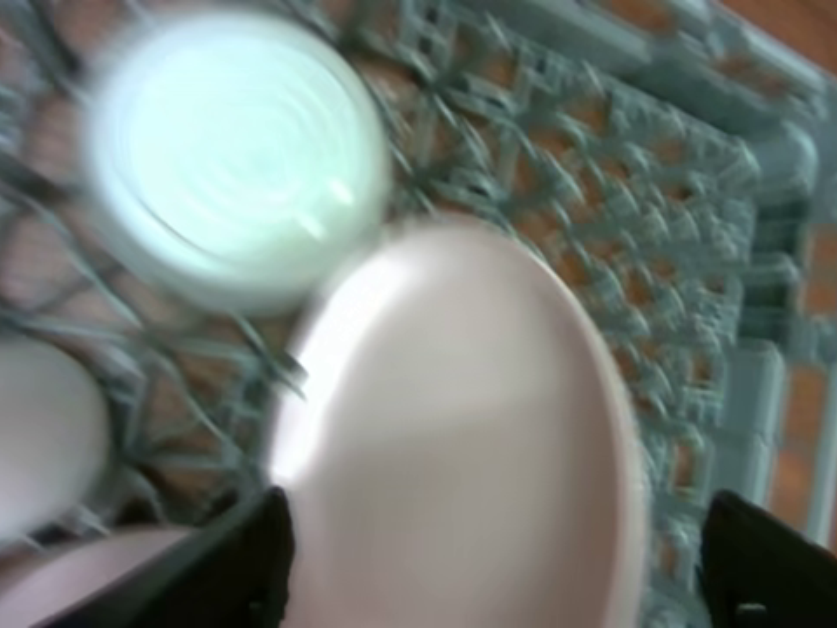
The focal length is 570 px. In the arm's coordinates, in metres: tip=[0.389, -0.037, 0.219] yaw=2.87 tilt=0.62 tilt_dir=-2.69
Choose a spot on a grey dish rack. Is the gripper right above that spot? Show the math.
Grey dish rack: at (668, 154)
Where the gripper would land: (317, 383)
Error right in the image ≈ 0.239 m
Error up in the image ≈ 0.132 m
Image right, in the arm's axes = (cos(yaw), sin(yaw)) = (cos(2.87), sin(2.87)) = (-0.963, 0.268)
Image up, in the arm's axes = (-sin(yaw), cos(yaw)) = (-0.268, -0.963)
Move = error right · image right + error up · image up = 0.239 · (-0.963, 0.268) + 0.132 · (-0.268, -0.963) = (-0.266, -0.063) m
New position = tip + move = (0.389, -0.037) + (-0.266, -0.063) = (0.123, -0.100) m
Distance to move = √((-0.266)² + (-0.063)²) = 0.273 m
Lined up (within 0.02 m)? 0.273 ≥ 0.02, so no
